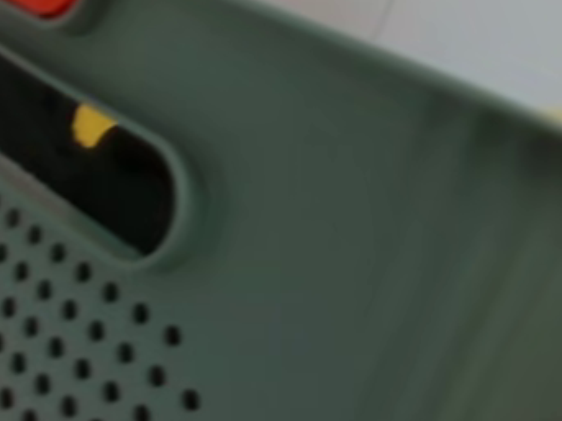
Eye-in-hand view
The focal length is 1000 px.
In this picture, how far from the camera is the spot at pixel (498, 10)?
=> Depth: 62.7 centimetres.
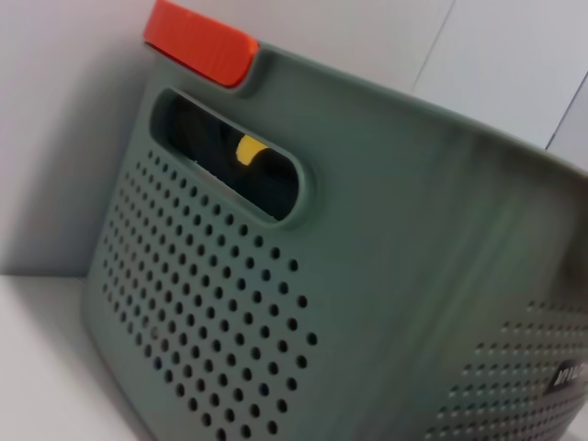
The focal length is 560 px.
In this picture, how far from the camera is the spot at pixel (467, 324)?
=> Depth: 19.5 centimetres.
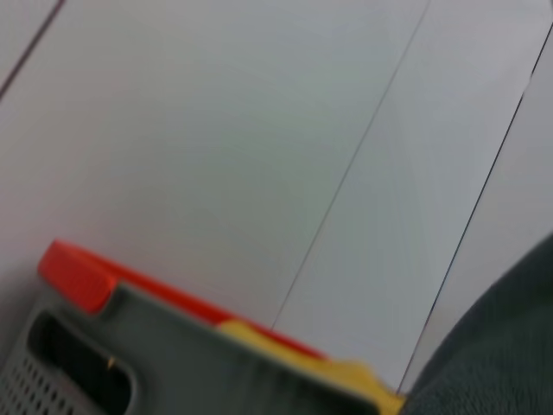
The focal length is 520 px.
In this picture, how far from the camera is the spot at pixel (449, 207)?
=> Depth: 86.9 centimetres.
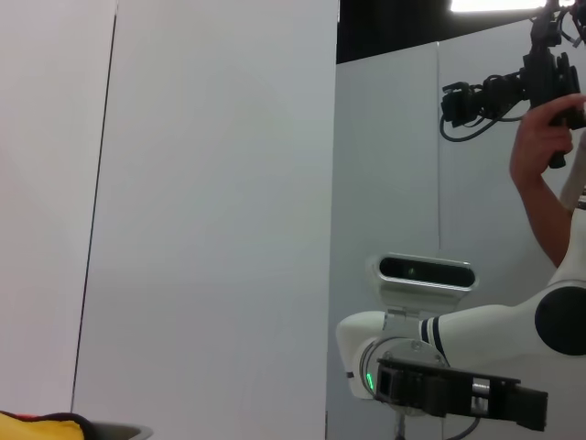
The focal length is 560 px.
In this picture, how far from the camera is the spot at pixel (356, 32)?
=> Depth: 421.9 centimetres.
